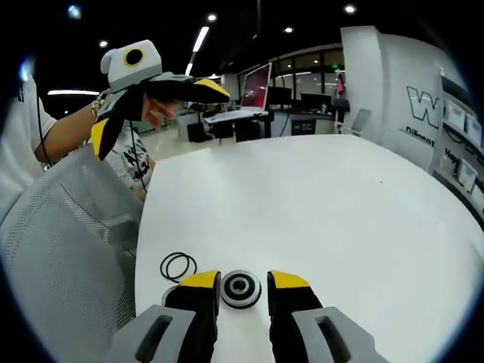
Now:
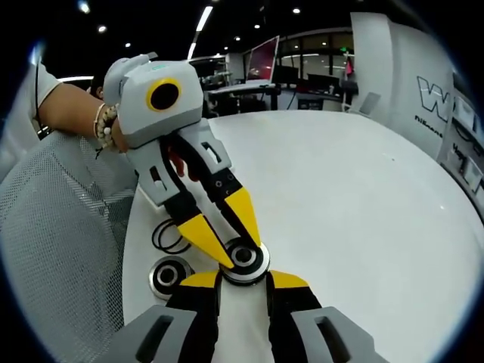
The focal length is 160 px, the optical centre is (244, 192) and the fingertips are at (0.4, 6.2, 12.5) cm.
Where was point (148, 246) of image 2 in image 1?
[158, 275]
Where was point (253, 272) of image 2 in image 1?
[248, 297]
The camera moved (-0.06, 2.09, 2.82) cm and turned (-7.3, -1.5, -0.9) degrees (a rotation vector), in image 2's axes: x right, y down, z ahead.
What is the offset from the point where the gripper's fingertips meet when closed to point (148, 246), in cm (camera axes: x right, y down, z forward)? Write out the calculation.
In image 1: (158, 275)
Lens distortion: too large to triangulate
Depth by eye ≈ 14.8 cm
Right of the camera ≈ -10.6 cm
Down from the camera ≈ 6.1 cm
Offset = (right, down, depth) - fingertips = (-10.6, 6.1, 14.8) - (0.4, 6.2, 12.5) = (-11.0, -0.1, 2.3) cm
Would closing now pinch that exact spot? no
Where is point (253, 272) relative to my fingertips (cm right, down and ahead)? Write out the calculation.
In image 1: (248, 297)
Lens distortion: too large to triangulate
Depth by eye ≈ 11.1 cm
Right of the camera ≈ 0.7 cm
Down from the camera ≈ 6.1 cm
Offset = (right, down, depth) - fingertips = (0.7, 6.1, 11.1) - (0.4, 6.2, 12.5) = (0.3, -0.1, -1.4) cm
Would closing now pinch that exact spot? yes
